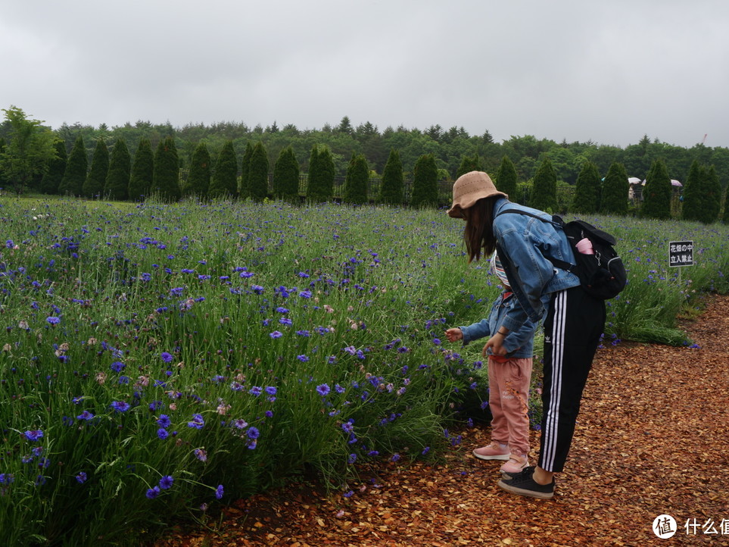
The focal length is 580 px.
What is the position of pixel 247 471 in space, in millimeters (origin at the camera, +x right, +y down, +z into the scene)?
(-482, 819, 2413)

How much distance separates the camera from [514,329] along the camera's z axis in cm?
286

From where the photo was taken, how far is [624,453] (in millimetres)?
3520

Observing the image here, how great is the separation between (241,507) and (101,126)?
2805 inches

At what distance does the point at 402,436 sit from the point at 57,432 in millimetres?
1754

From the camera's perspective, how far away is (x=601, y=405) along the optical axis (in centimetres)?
437

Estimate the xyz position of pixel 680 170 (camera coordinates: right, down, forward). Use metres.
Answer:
(27.76, -9.09, 50.75)

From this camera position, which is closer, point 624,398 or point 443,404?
point 443,404

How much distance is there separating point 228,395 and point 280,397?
348 mm

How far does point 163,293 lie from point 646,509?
115 inches

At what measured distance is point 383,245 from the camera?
264 inches

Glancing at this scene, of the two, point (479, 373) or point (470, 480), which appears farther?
point (479, 373)

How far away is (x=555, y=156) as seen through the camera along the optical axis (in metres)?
57.4

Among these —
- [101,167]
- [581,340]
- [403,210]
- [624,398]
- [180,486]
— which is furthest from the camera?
[101,167]

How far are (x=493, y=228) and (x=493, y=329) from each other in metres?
0.67

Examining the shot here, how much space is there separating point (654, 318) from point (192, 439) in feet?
19.9

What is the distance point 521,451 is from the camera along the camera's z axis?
3.10 metres

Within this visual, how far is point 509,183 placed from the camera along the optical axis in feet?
75.3

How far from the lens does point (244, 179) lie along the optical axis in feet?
72.0

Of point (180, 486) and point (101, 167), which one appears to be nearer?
point (180, 486)

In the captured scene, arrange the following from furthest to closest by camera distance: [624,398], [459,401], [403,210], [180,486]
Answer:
[403,210], [624,398], [459,401], [180,486]

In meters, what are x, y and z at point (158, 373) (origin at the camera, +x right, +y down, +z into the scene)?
(-0.81, 0.39, 2.29)

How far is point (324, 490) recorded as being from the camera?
2745 mm
